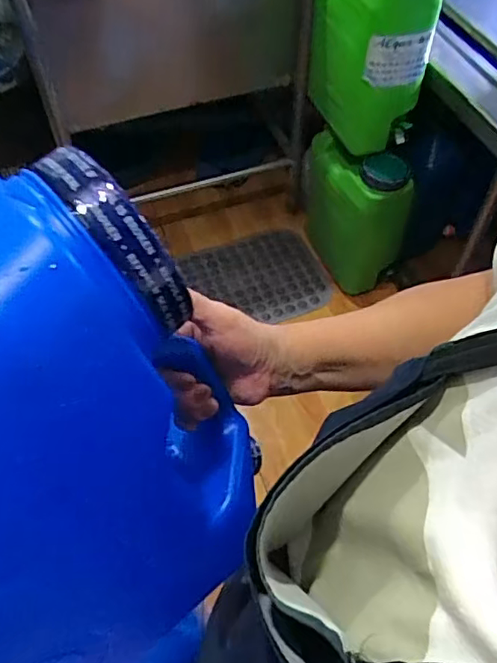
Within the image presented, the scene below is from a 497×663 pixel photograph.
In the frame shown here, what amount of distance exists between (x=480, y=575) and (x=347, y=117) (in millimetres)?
1298

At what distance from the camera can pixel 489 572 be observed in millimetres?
209

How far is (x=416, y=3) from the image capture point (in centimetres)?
116.8

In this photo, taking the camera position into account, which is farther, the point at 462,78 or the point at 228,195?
the point at 228,195

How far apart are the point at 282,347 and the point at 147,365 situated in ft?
0.453

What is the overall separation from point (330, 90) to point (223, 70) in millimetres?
320

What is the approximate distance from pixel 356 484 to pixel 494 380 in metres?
0.092

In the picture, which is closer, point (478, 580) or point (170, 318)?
point (478, 580)

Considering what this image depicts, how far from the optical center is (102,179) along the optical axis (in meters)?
0.288

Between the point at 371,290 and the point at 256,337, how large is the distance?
1.271m

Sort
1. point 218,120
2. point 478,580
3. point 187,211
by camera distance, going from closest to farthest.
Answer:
point 478,580 < point 218,120 < point 187,211

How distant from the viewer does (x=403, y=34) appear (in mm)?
1183

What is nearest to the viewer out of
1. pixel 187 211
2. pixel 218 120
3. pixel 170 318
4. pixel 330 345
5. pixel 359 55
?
pixel 170 318

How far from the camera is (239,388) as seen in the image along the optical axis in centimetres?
44.2

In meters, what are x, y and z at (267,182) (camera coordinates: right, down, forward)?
(0.060, -0.483, 1.877)

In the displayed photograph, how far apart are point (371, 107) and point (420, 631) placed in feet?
4.307

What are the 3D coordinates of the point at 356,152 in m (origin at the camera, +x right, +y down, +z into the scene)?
(0.264, -0.441, 1.429)

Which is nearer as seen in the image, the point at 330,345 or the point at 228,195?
the point at 330,345

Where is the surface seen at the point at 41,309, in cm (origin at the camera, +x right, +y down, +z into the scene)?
(-10.1, -1.0, 27.9)

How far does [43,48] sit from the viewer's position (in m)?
1.245

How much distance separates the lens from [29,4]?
1.149 m

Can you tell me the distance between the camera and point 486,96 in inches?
49.08

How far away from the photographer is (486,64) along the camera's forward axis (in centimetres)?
125.4
